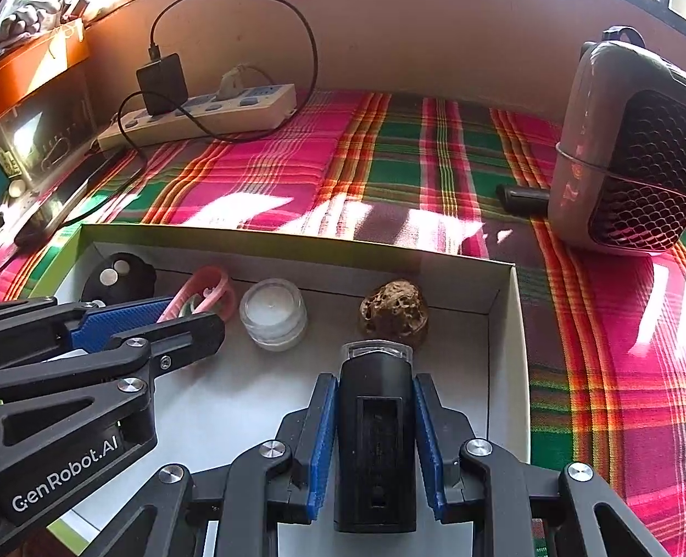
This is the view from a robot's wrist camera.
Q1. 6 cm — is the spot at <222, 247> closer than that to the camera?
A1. no

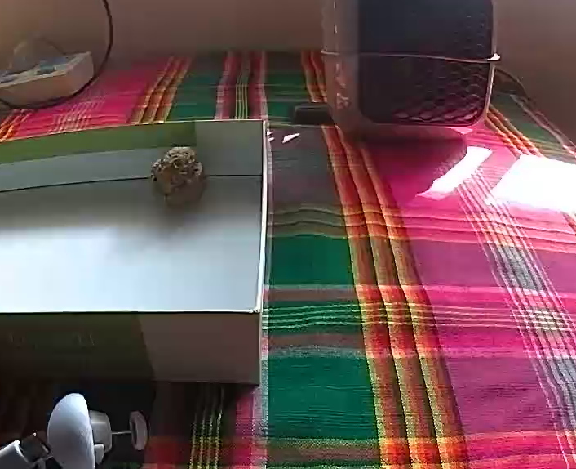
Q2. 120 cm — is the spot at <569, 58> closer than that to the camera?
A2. yes

